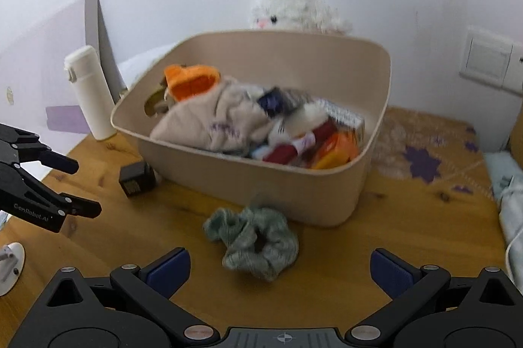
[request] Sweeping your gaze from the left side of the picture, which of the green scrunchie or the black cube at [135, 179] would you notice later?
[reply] the green scrunchie
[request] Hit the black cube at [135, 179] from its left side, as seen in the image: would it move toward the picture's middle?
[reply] yes
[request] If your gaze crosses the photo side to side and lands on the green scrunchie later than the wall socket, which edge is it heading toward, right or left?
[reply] left
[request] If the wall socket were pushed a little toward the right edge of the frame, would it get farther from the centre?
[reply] yes
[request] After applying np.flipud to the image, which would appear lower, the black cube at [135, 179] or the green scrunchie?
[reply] the black cube
